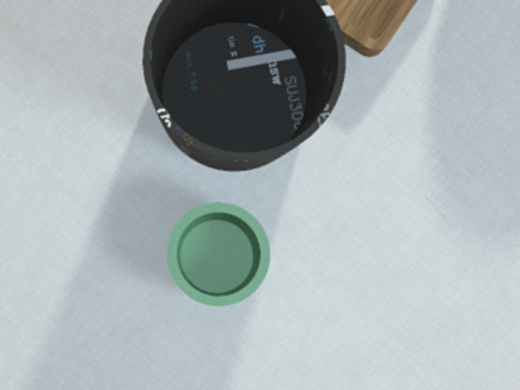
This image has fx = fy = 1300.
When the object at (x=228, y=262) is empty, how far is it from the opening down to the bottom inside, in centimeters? Approximately 3 cm.
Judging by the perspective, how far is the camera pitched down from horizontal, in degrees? Approximately 84 degrees.
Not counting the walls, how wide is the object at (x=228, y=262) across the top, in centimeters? Approximately 4 cm.
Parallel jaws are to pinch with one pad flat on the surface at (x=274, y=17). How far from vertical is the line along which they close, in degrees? Approximately 87 degrees.
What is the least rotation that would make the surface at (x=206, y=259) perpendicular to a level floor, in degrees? Approximately 90 degrees.
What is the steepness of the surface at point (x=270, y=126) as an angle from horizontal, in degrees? Approximately 0 degrees.
